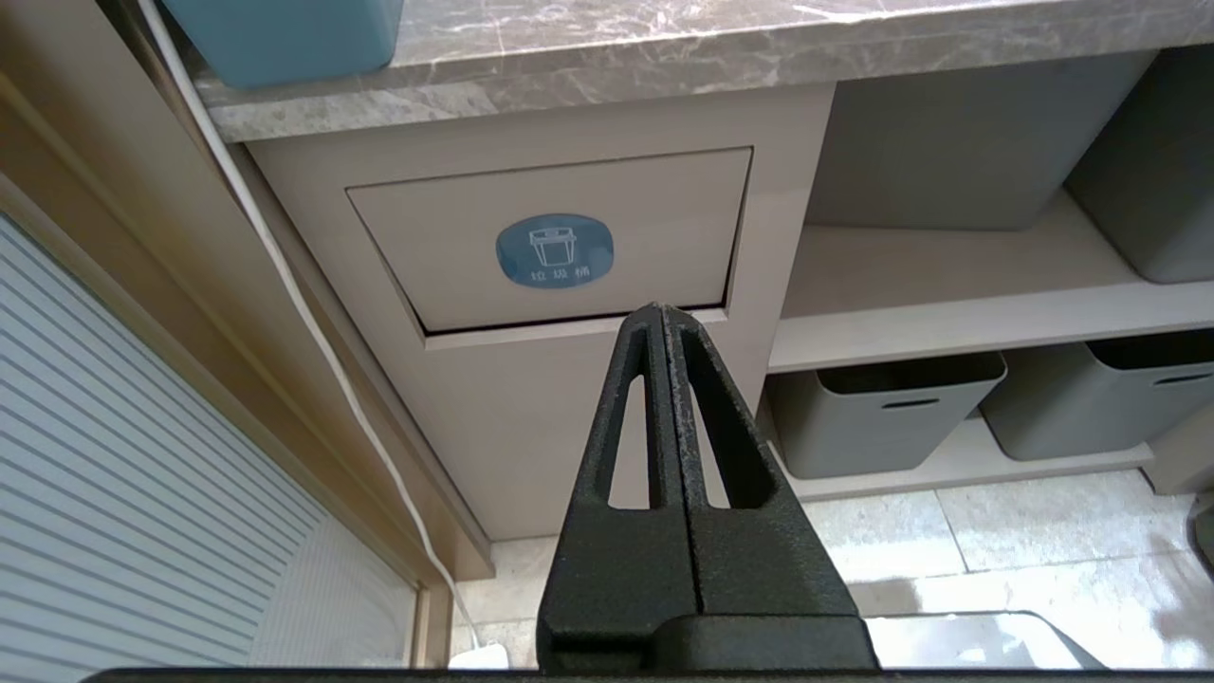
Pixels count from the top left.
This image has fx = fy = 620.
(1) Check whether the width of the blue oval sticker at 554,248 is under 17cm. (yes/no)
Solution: yes
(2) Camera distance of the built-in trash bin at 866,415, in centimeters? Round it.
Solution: 88cm from the camera.
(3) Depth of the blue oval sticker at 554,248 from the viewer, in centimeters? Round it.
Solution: 53cm from the camera.
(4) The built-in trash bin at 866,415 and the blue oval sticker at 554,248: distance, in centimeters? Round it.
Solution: Best guess: 57cm.
